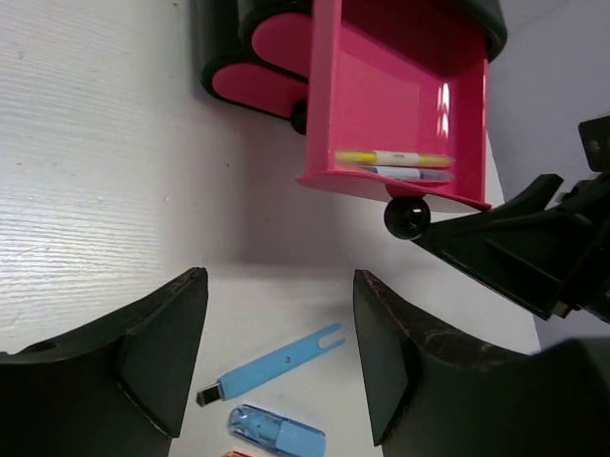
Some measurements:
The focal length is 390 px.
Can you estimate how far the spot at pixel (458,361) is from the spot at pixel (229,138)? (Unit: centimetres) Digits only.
30.9
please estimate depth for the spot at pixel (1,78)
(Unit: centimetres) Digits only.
23.6
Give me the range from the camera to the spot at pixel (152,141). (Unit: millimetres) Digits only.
292
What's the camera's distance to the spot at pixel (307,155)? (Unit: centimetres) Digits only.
22.0
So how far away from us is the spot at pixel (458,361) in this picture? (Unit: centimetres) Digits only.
6.1
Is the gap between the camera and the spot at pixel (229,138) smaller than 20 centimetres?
No
